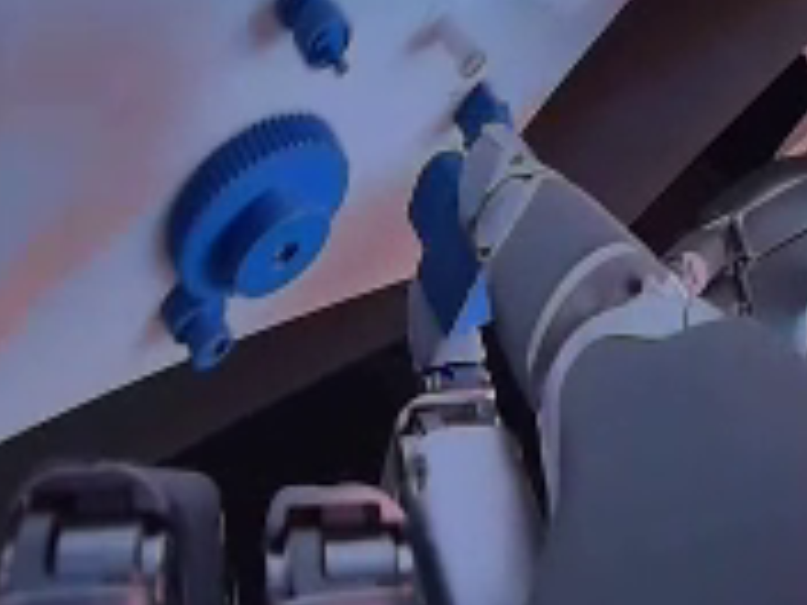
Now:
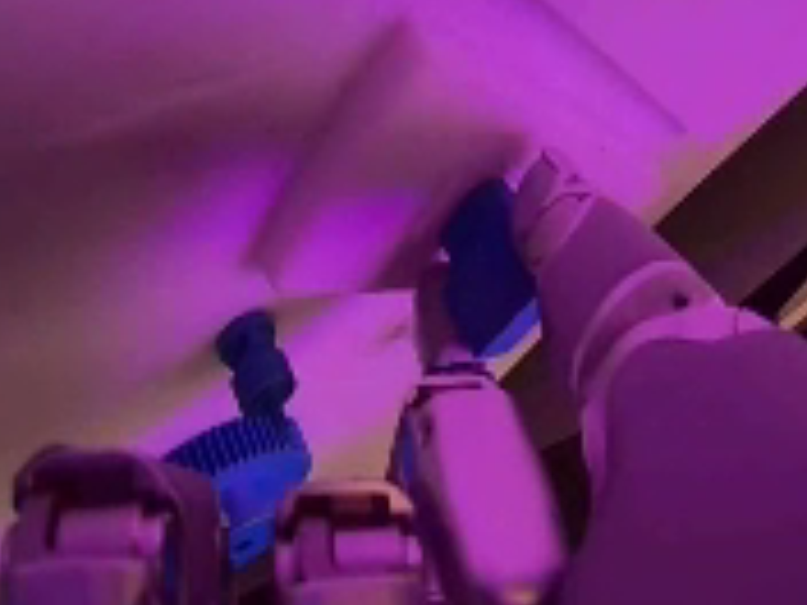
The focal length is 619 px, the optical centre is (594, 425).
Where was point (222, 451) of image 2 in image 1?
[270, 144]
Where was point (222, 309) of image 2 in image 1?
out of view
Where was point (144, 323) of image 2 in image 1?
out of view
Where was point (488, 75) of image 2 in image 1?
out of view
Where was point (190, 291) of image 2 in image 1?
out of view
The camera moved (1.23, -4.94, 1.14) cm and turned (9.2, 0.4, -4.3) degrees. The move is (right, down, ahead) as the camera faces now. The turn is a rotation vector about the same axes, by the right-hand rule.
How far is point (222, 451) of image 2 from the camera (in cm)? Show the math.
In image 1: (270, 144)
Lens distortion: too large to triangulate
Depth by eye ≈ 14.7 cm
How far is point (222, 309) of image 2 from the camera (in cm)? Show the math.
In image 1: out of view, so can't triangulate
Depth by eye ≈ 11.4 cm
